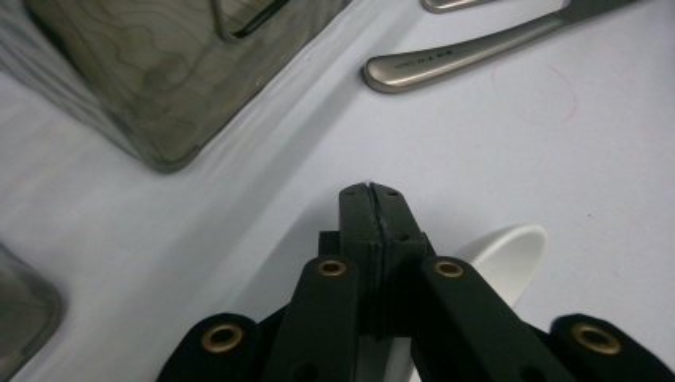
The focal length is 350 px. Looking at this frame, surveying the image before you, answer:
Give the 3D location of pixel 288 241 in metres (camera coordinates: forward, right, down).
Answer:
(0.112, -0.016, 0.016)

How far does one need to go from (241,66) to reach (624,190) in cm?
15.3

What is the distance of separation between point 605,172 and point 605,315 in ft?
0.191

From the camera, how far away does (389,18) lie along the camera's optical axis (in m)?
0.162

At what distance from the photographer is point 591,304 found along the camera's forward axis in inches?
4.53

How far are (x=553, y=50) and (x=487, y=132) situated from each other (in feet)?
0.221

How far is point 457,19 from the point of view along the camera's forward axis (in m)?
0.167

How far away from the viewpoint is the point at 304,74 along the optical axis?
14.1 cm

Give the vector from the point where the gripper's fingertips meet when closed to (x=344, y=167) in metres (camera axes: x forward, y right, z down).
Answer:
(0.012, -0.007, -0.016)

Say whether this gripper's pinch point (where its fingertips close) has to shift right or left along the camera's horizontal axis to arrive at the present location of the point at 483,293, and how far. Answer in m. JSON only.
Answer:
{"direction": "right", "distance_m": 0.017}

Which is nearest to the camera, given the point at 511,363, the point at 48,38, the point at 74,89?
the point at 511,363

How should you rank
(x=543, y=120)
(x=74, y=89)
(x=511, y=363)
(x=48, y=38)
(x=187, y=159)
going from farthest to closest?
(x=543, y=120)
(x=187, y=159)
(x=74, y=89)
(x=48, y=38)
(x=511, y=363)

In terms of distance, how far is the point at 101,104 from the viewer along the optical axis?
0.087 m

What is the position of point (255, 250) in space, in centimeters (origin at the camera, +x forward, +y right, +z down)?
(10.9, -2.6, 1.9)

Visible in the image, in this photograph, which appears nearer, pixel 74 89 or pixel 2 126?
pixel 74 89

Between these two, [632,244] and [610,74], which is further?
[610,74]

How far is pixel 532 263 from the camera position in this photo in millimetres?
103

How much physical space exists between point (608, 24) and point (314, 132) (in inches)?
6.73

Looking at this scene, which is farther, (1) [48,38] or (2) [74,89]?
(2) [74,89]

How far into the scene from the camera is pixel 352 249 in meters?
0.076

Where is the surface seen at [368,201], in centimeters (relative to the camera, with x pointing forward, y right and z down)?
(9.1, 0.8, 0.3)

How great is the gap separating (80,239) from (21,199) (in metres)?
0.024

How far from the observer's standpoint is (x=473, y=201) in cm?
12.6

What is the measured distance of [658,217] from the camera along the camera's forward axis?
13.3 centimetres

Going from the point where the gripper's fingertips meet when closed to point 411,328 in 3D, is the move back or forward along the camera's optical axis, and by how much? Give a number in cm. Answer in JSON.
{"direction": "back", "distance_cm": 3.7}

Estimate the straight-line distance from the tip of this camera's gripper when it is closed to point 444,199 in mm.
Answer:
32
